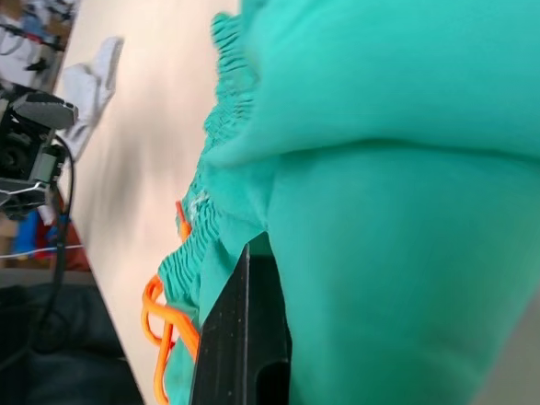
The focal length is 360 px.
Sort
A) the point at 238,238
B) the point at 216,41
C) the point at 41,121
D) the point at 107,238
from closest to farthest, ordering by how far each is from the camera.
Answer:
1. the point at 238,238
2. the point at 216,41
3. the point at 41,121
4. the point at 107,238

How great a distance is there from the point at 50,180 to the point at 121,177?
0.10 m

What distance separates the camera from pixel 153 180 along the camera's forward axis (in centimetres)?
32.7

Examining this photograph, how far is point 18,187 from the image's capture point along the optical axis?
0.26 m

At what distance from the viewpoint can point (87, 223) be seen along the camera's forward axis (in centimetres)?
42.3

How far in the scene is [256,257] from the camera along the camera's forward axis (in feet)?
0.24

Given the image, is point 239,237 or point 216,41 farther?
point 216,41

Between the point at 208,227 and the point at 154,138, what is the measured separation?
0.23 metres

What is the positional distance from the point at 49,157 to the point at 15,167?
0.03 meters

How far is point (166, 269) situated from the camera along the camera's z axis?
15.1 centimetres

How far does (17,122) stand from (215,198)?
218mm

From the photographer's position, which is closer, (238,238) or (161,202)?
(238,238)

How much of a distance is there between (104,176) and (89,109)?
11.1 cm

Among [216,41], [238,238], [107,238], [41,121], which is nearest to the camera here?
[238,238]

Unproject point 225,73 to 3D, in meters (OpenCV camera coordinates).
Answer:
(-0.020, -0.058, 0.162)

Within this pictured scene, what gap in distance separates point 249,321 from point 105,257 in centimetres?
35.3

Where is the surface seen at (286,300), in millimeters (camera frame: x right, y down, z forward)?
(3, 18, 68)

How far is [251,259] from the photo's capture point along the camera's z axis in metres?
0.07

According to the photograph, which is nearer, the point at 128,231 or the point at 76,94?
the point at 128,231

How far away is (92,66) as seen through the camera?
0.49m

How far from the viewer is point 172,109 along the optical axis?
32.3 cm

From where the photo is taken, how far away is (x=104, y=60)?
46.6cm

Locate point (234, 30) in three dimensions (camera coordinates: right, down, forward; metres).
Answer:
(-0.016, -0.075, 0.157)
